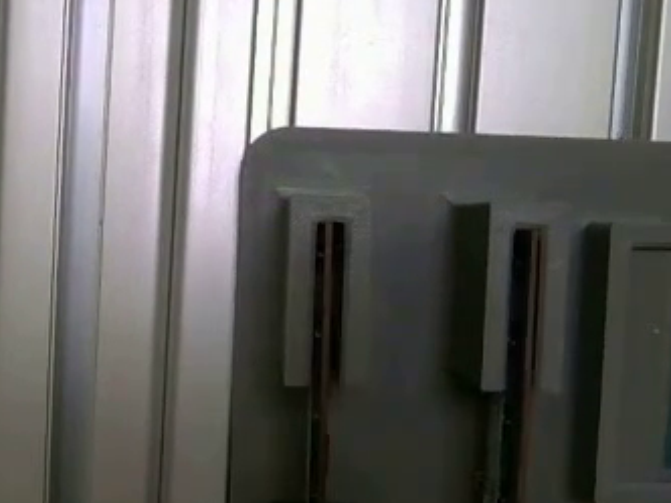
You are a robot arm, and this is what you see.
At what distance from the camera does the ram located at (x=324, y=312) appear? The camera is 15.7 cm from the ram located at (x=324, y=312).
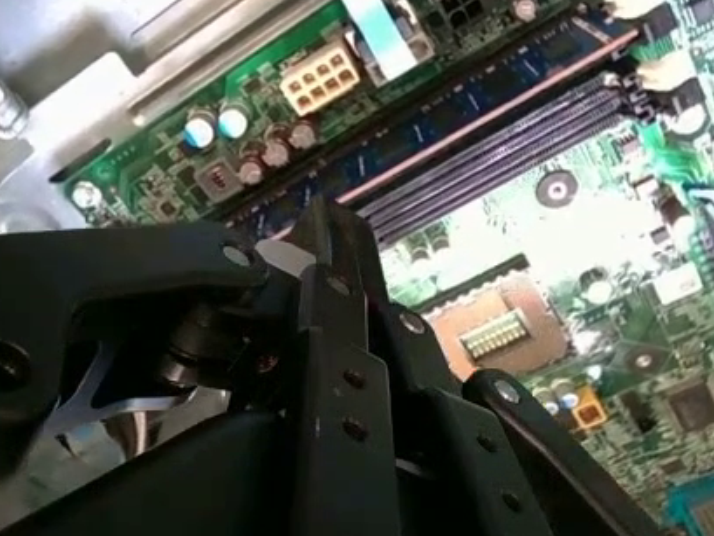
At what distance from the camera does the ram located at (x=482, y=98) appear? The camera is 16.5 cm from the ram located at (x=482, y=98).
